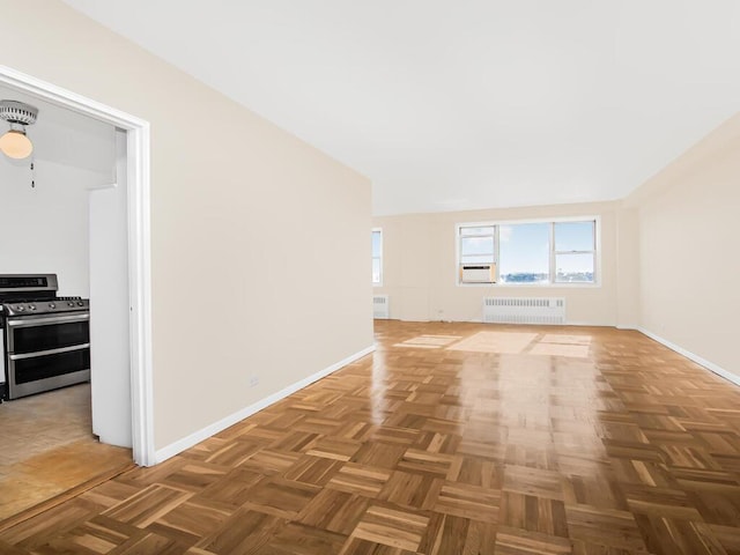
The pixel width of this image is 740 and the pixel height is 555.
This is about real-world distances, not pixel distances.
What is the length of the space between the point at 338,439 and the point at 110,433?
1.52m

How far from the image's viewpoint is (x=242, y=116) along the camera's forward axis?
3.23 meters

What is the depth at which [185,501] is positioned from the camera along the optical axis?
2008mm

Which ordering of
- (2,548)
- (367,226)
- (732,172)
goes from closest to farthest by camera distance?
(2,548) → (732,172) → (367,226)

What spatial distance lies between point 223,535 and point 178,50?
2628 millimetres

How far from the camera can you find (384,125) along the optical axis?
3.83 metres

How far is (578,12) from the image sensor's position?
218 cm

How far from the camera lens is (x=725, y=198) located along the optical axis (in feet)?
13.9

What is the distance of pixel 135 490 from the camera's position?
83.1 inches

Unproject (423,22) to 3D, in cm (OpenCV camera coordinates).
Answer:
(30, -141, 226)

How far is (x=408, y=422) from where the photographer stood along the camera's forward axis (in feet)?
9.92

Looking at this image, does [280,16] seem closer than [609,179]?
Yes

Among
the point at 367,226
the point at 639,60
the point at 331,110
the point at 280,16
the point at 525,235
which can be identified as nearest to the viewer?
the point at 280,16

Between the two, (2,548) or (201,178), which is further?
(201,178)

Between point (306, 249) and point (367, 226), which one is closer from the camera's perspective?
point (306, 249)

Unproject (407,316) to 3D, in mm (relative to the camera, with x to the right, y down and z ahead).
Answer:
(888, 915, 9602)

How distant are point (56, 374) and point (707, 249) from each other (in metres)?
7.06

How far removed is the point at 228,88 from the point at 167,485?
2.60 meters

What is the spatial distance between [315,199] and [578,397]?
3171mm

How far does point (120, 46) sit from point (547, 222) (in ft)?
27.3

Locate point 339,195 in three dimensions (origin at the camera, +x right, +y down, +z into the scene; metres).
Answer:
(-0.37, -0.98, 4.90)

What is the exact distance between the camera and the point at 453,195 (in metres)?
7.39

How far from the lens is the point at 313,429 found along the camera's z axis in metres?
2.92
